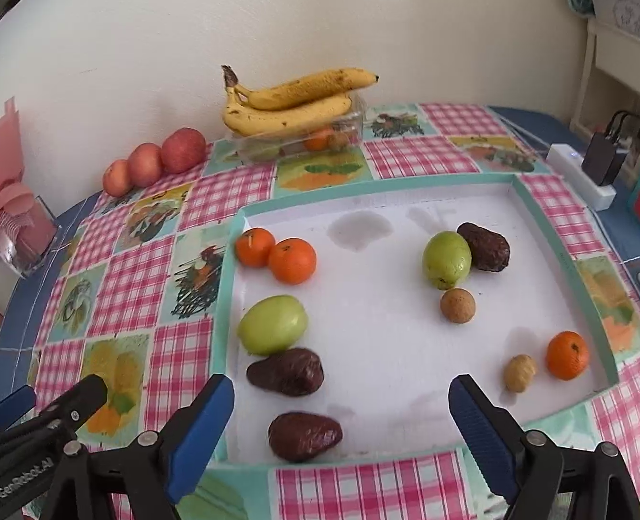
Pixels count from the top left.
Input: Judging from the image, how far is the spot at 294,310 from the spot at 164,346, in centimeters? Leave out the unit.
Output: 14.1
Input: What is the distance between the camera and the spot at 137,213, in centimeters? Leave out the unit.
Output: 38.4
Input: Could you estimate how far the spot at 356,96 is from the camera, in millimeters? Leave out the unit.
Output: 364
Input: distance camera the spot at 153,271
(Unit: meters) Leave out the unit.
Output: 0.303
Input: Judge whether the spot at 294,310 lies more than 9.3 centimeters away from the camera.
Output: yep
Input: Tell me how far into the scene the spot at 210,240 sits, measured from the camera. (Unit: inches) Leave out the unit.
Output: 12.2
